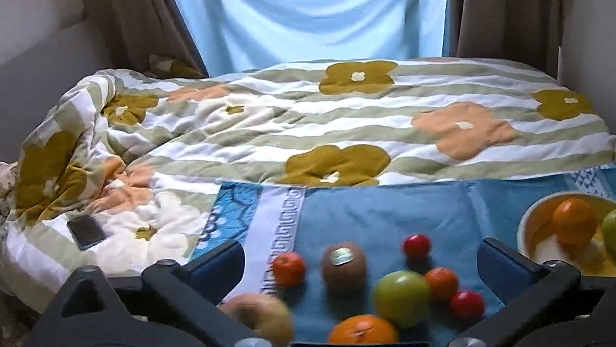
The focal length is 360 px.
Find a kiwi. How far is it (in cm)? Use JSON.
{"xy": [343, 263], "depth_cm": 35.7}
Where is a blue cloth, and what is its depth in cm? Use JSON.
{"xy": [259, 1], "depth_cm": 153.4}
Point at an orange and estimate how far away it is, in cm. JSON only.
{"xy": [359, 329], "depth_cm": 28.1}
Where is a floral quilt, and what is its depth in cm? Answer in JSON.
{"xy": [140, 153], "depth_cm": 98.0}
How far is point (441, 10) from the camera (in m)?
1.596
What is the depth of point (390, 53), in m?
1.699
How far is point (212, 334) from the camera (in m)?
0.065
